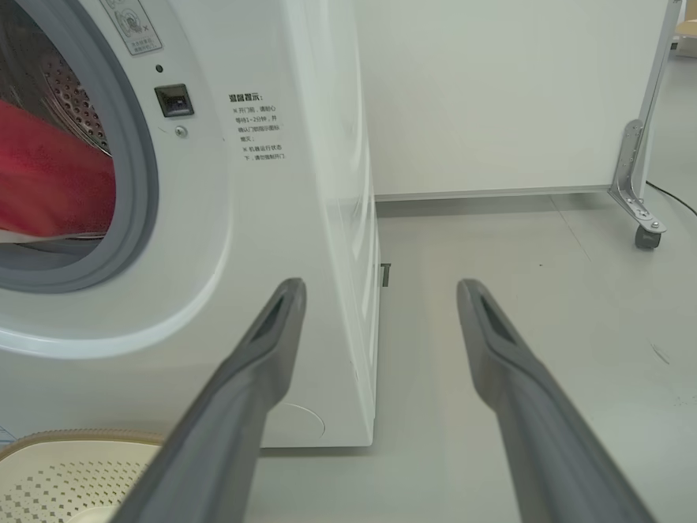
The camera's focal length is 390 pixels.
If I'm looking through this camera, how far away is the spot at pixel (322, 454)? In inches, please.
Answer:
20
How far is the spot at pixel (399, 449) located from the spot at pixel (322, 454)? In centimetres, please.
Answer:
10
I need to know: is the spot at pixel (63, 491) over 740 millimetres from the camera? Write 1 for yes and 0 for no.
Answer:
0
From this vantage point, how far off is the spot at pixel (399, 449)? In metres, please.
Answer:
0.51
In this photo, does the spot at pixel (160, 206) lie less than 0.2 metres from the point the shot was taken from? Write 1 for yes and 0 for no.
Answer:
0
